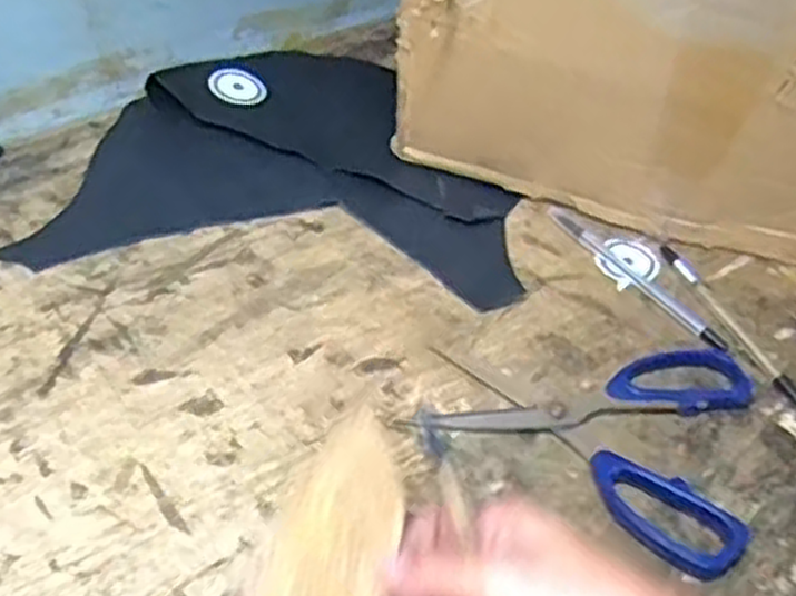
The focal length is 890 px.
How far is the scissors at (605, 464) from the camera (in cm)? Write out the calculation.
Edges: (421, 409), (741, 559)
Real span across the view ≈ 18.5 cm
Apparent span = √((741 - 421)² + (559 - 409)²) = 353 px
Depth = focal length · real span / apparent span = 890 · 18.5 / 353 = 46.6 cm
